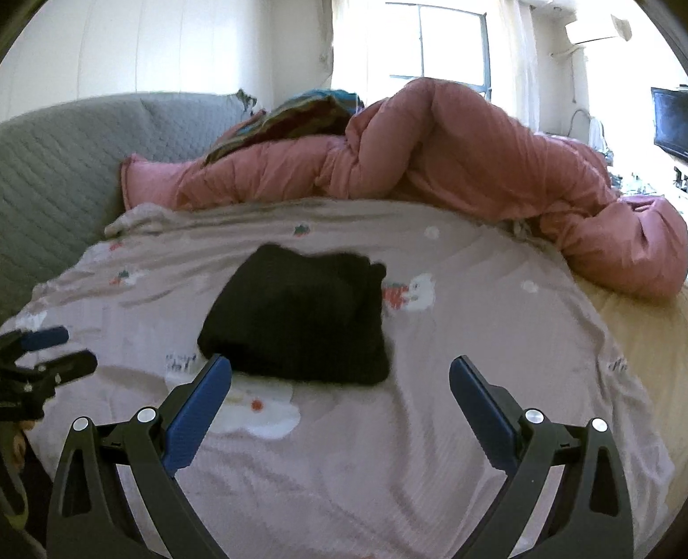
> Who is nearer to the camera, the spot at <511, 281> or the spot at <349, 387>?
the spot at <349, 387>
> is the spot at <491, 434> further away than 2.9 centimetres from cam
yes
> What's the distance to the spot at <312, 362> from the camera position? (Unit: cm)
24.7 centimetres
> I need to know: is the spot at <322, 54> nearer the camera than the spot at <283, 243> is?
no
> What's the z-distance of the spot at <316, 142> from the camera? (Unit: cm)
68.4 centimetres
> how far is the spot at <511, 281> from the spot at <312, 362> in real life
(Unit: cm)
35.8 centimetres
